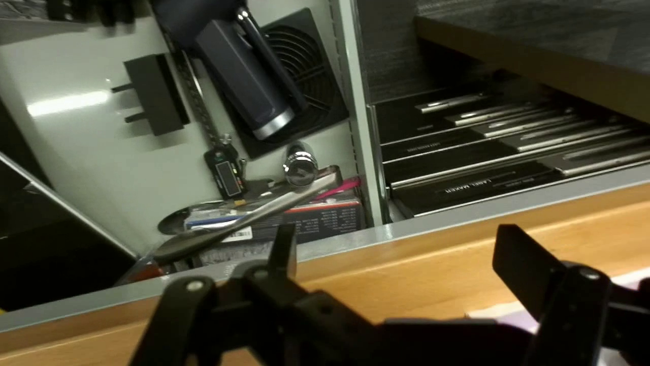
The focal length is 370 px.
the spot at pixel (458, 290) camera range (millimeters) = 356
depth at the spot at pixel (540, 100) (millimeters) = 738
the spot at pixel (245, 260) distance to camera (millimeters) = 392
